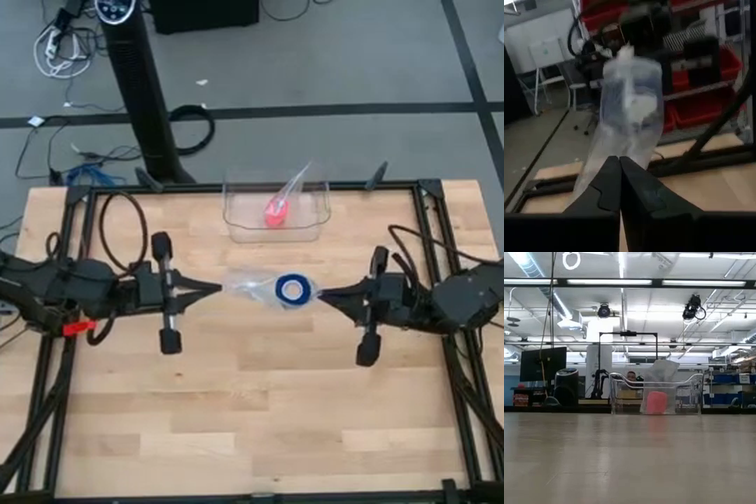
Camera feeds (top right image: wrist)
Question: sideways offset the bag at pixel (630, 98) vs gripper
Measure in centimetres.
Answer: right: 1.3 centimetres

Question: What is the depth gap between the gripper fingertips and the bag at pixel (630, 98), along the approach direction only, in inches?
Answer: 3.0 inches

